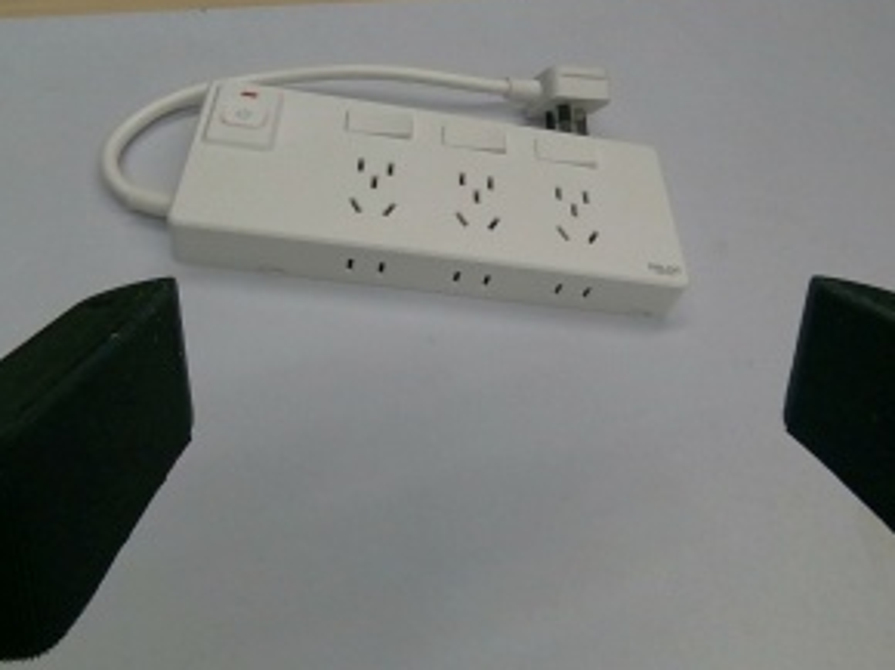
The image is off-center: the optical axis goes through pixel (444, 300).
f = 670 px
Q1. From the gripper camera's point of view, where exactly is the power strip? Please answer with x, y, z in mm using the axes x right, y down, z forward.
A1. [-40, -45, 275]

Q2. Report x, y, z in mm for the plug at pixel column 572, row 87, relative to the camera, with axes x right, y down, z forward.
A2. [63, -105, 330]

